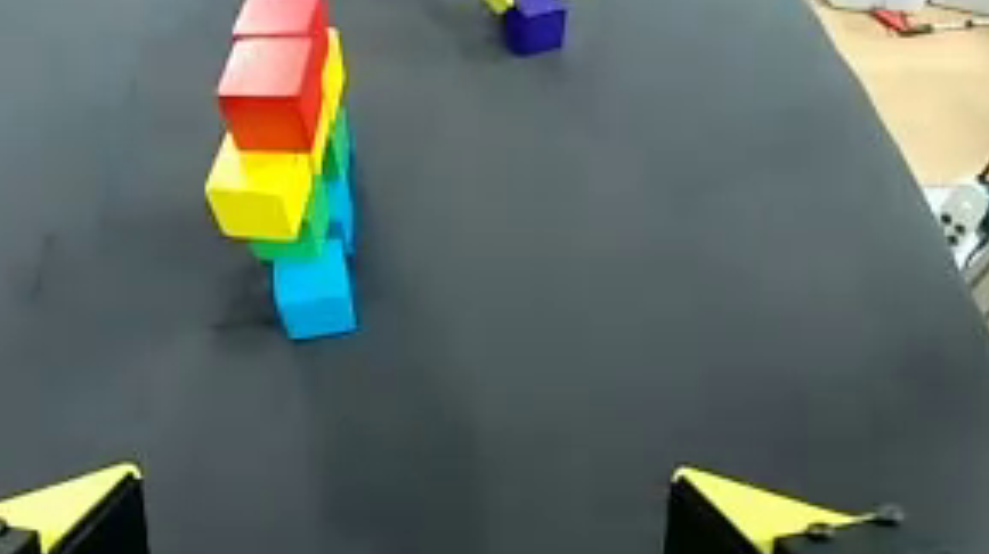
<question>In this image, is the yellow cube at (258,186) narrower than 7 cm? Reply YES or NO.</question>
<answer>YES</answer>
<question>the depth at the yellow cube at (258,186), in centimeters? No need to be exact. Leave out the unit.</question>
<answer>26</answer>
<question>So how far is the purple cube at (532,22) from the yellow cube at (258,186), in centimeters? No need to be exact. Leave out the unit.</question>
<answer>22</answer>
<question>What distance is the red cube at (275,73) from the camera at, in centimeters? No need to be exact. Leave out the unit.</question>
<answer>25</answer>
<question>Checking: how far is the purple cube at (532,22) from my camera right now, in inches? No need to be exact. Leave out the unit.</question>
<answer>16</answer>
